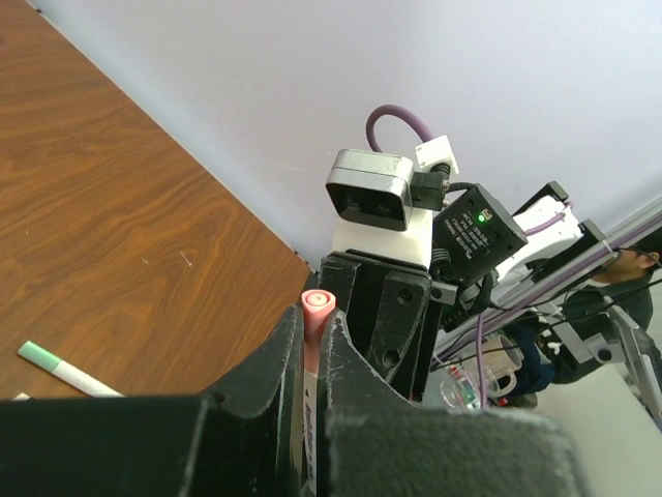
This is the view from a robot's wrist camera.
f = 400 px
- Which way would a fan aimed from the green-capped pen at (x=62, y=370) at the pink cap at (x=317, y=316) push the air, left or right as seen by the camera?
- Right
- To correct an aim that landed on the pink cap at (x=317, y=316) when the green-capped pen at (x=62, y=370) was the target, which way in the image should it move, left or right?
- Left
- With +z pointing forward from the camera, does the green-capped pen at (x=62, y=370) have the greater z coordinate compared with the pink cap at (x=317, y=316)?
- Yes
